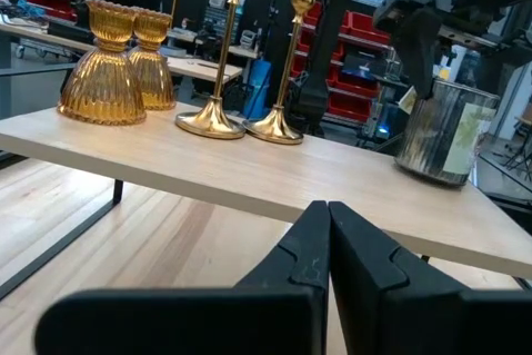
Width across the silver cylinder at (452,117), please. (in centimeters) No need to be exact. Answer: 7cm
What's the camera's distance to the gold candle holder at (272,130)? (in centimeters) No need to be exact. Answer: 37cm
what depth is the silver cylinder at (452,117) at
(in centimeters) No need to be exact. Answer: 33cm
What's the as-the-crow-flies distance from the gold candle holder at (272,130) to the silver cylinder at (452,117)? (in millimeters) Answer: 172mm
